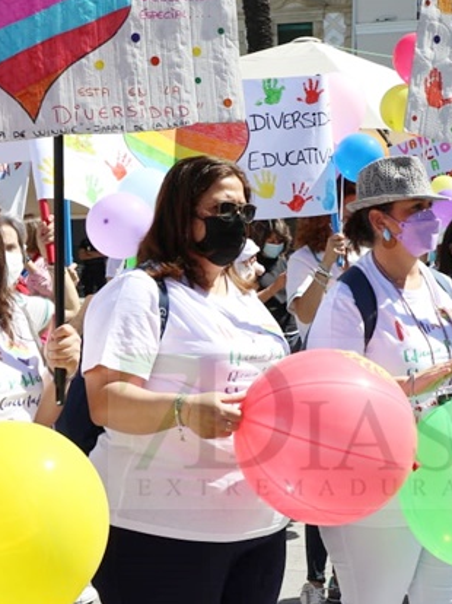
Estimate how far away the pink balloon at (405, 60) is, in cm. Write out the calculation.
Edge pixels: (411, 32), (403, 82)
Real size: about 27.0 cm
Size in the image = sqrt((411 - 403)^2 + (82 - 32)^2) = 51 px
Focal length: about 1180 px
Distance = focal length * real size / size in the image = 1180 * 27.0 / 51 = 624.7 cm
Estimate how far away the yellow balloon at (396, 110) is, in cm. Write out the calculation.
Edge pixels: (399, 84), (393, 131)
Real size: about 27.2 cm
Size in the image = sqrt((399 - 393)^2 + (131 - 84)^2) = 47 px
Distance = focal length * real size / size in the image = 1180 * 27.2 / 47 = 682.9 cm
